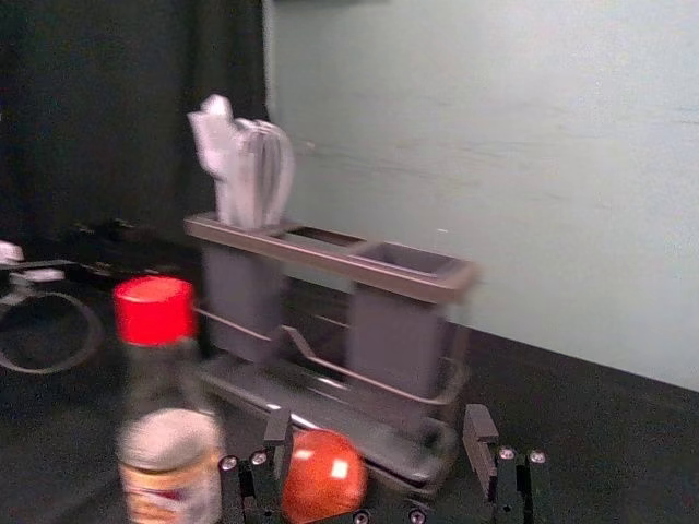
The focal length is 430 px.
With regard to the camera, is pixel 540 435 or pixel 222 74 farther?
pixel 222 74

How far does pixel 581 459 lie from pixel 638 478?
40mm

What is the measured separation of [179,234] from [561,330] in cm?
80.3

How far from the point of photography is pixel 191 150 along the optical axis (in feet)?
2.961

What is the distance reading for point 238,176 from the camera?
0.346m

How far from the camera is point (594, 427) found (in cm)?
38.5

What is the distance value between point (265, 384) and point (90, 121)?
2.137ft

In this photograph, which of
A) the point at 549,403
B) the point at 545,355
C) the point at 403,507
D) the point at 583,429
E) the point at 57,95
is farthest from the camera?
the point at 57,95

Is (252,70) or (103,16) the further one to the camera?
(252,70)

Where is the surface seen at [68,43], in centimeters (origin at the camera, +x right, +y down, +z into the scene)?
(-46.7, -36.6, 71.0)

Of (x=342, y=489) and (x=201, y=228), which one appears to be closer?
(x=342, y=489)

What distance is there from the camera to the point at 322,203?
0.972 metres

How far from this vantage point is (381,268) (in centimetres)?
27.0

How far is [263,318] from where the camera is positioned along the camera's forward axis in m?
0.368

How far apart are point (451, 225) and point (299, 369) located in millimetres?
517

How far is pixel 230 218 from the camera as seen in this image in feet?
1.205

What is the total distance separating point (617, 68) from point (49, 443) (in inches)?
32.47

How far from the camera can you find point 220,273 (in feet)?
1.196

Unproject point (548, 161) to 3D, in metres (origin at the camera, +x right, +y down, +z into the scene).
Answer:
(0.336, -0.171, 0.719)

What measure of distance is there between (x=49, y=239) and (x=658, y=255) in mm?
1048

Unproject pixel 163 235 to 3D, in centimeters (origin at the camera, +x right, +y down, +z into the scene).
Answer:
(-40.0, -6.0, 92.5)

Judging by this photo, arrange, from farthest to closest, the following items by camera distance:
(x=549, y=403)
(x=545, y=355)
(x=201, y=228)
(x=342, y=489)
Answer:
(x=545, y=355)
(x=549, y=403)
(x=201, y=228)
(x=342, y=489)

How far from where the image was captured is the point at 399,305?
0.278m
